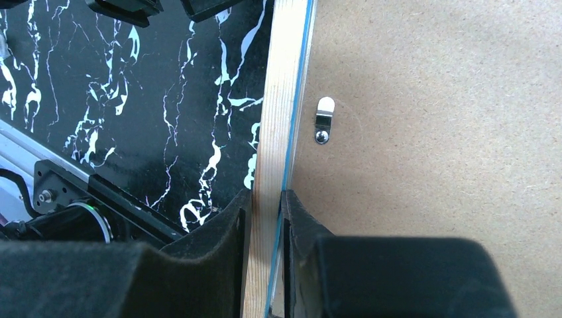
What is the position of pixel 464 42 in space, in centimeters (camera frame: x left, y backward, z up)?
(-9.5, -14.7, 6.2)

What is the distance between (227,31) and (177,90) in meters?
0.063

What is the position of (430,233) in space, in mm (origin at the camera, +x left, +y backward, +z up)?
(-92, -176, -44)

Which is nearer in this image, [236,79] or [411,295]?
[411,295]

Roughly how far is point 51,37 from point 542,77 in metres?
0.374

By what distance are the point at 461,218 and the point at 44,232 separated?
31.4cm

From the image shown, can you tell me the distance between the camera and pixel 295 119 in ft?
0.454

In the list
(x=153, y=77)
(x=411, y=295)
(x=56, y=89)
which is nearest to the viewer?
(x=411, y=295)

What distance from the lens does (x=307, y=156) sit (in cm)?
19.4

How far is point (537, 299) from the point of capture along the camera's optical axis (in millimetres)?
162

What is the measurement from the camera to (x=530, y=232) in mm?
156

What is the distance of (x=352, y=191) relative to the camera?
18.9cm

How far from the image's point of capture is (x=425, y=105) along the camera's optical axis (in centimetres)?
16.0

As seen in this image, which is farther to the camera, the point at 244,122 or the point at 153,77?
the point at 153,77

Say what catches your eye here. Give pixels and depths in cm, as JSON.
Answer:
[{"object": "table", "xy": [166, 99], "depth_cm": 23.5}, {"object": "brown board", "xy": [431, 132], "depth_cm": 16.3}]

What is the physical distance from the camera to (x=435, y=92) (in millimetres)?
157

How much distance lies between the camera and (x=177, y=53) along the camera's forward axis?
221mm

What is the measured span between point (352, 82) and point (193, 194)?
15.9 centimetres
